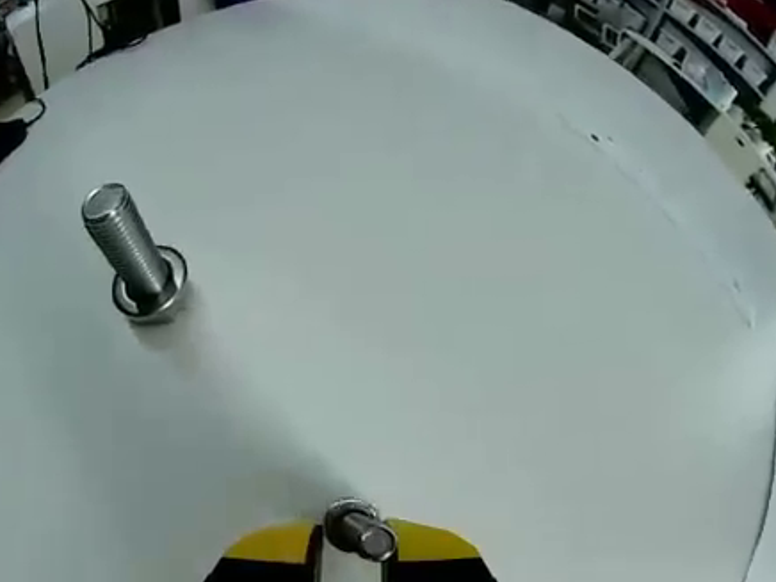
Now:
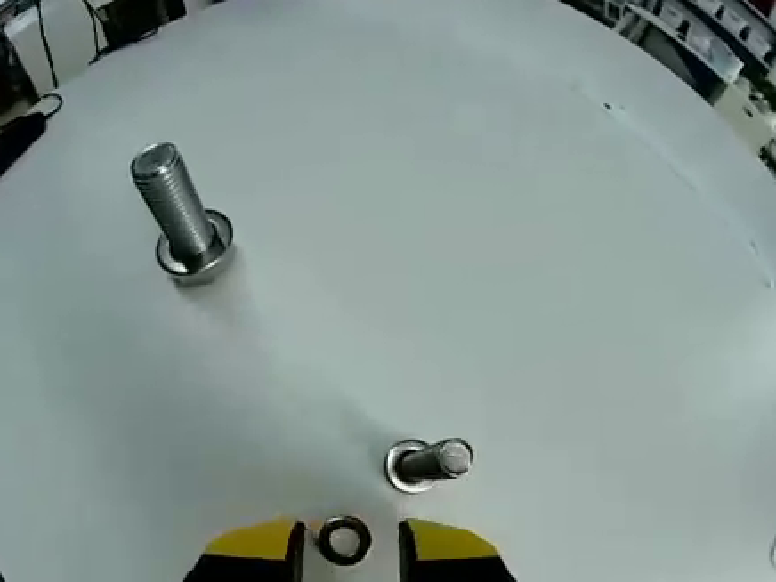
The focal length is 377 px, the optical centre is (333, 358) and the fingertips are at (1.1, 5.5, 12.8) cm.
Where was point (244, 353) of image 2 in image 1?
[202, 391]
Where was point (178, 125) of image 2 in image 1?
[153, 144]
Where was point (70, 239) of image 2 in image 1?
[38, 261]
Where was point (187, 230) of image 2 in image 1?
[141, 270]
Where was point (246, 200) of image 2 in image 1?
[215, 221]
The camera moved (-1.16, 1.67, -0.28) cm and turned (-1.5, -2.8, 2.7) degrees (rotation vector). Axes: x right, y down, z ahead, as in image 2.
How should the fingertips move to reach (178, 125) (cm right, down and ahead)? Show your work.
Match in image 1: (153, 144)
Lens distortion: too large to triangulate
Depth ~ 20.9 cm
Right of the camera ~ -10.8 cm
Down from the camera ~ -16.2 cm
Offset = (right, down, depth) - fingertips = (-10.8, -16.2, 20.9) - (1.1, 5.5, 12.8) = (-11.9, -21.7, 8.1) cm
Between the fingers? no
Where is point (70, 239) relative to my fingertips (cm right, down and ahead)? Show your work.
Match in image 1: (38, 261)
Lens distortion: too large to triangulate
Depth ~ 17.8 cm
Right of the camera ~ -15.9 cm
Down from the camera ~ -7.2 cm
Offset = (right, down, depth) - fingertips = (-15.9, -7.2, 17.8) - (1.1, 5.5, 12.8) = (-17.0, -12.7, 5.0) cm
Between the fingers? no
